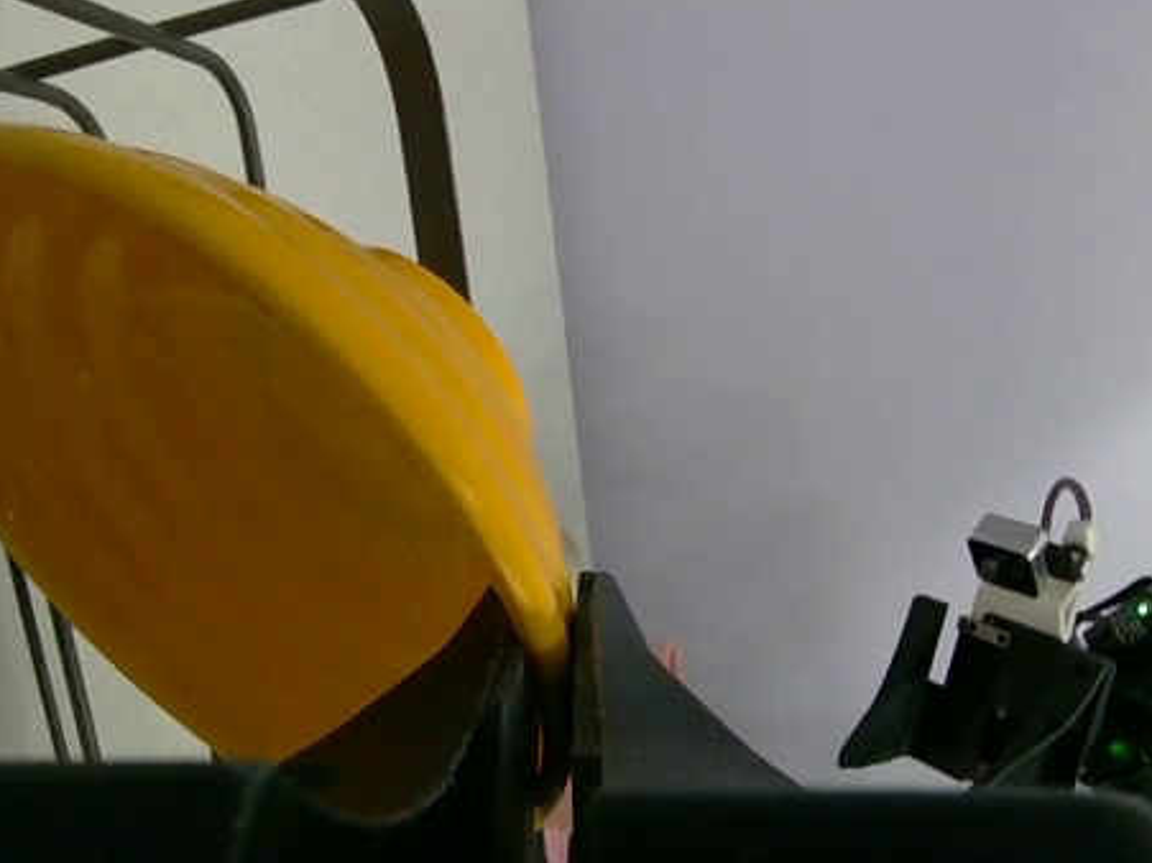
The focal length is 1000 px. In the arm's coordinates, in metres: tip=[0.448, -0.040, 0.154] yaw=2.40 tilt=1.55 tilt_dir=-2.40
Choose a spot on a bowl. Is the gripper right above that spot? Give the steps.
Bowl: at (200, 435)
Going straight down, the gripper lands at: (332, 604)
Error right in the picture ≈ -0.020 m
Error up in the picture ≈ 0.021 m
Picture right, in the arm's axes = (cos(yaw), sin(yaw)) = (cos(2.40), sin(2.40)) = (-0.737, 0.675)
Picture up, in the arm's axes = (-sin(yaw), cos(yaw)) = (-0.675, -0.737)
Move = error right · picture right + error up · picture up = -0.020 · (-0.737, 0.675) + 0.021 · (-0.675, -0.737) = (0.001, -0.029) m
New position = tip + move = (0.448, -0.040) + (0.001, -0.029) = (0.449, -0.069) m
Distance to move = √(0.001² + (-0.029)²) = 0.029 m
Lined up (within 0.02 m)? 0.029 ≥ 0.02, so no
